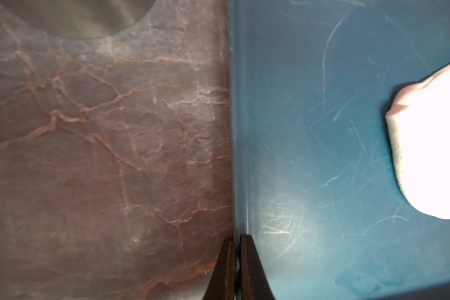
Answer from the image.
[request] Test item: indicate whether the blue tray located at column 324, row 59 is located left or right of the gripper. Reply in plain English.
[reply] Going by the photo, right.
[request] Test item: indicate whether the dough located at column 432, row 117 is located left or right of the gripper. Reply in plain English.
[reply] Going by the photo, right.
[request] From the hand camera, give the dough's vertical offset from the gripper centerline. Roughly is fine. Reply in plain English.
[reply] Jog 6 cm up.
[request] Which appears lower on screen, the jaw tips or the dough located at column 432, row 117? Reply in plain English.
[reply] In the shot, the jaw tips appear lower than the dough located at column 432, row 117.
